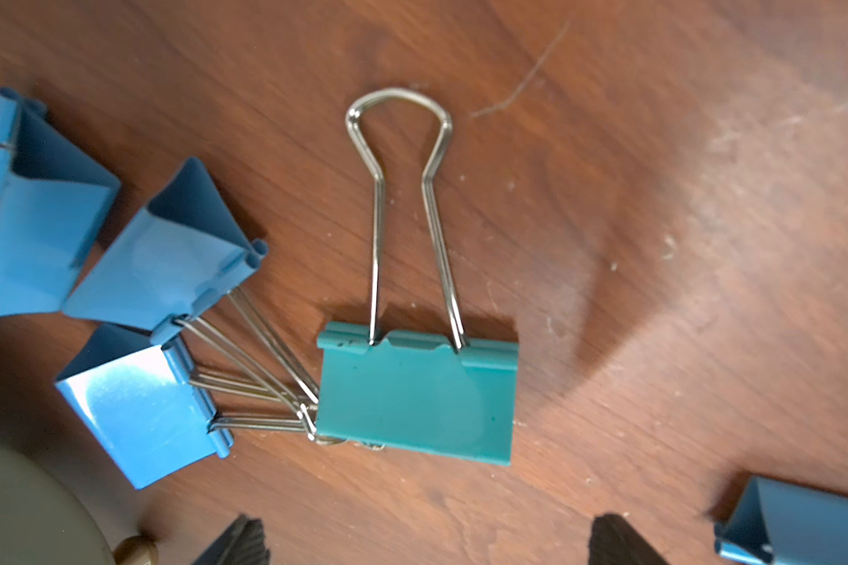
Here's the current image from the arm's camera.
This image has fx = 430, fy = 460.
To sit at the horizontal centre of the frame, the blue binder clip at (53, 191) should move right.
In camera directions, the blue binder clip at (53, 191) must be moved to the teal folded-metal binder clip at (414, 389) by 3.1 in right, 1.7 in down and 0.5 in forward.
